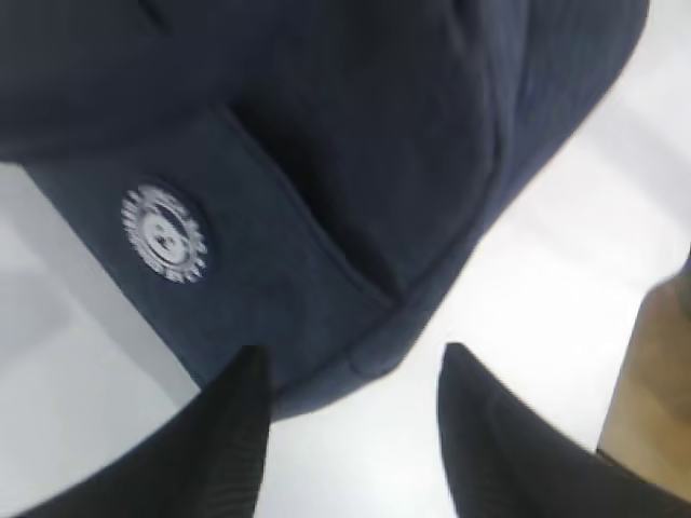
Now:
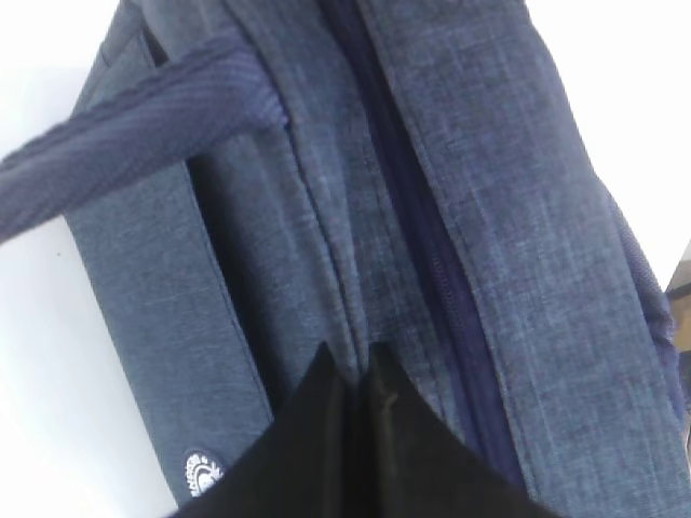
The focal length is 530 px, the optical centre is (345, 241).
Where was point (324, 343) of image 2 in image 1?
moved
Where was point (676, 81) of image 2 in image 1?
out of view
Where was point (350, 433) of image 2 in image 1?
on the gripper
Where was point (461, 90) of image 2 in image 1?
out of view
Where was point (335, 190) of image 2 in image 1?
out of view
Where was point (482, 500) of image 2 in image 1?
on the gripper
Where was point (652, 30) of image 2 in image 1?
out of view
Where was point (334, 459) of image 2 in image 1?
on the gripper
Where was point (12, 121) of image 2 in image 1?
out of view
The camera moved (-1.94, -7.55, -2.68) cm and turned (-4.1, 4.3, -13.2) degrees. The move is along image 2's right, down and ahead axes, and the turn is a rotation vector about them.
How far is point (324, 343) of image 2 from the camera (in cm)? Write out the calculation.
Same point in image 1: it moved, so can't triangulate
Depth: about 11.1 cm
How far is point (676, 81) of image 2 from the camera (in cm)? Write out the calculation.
Same point in image 1: out of view, so can't triangulate
Depth: about 50.7 cm
